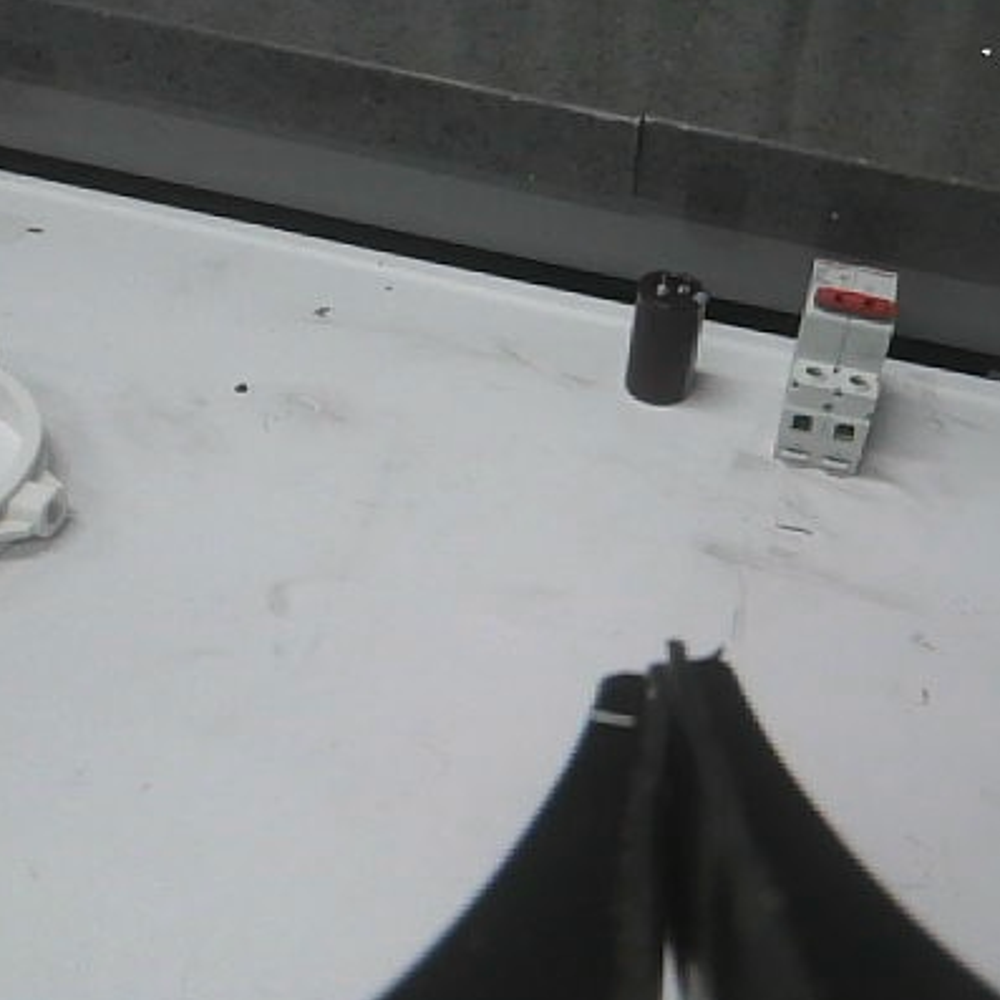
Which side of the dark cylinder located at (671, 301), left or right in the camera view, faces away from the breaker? Left
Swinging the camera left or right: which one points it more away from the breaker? Left
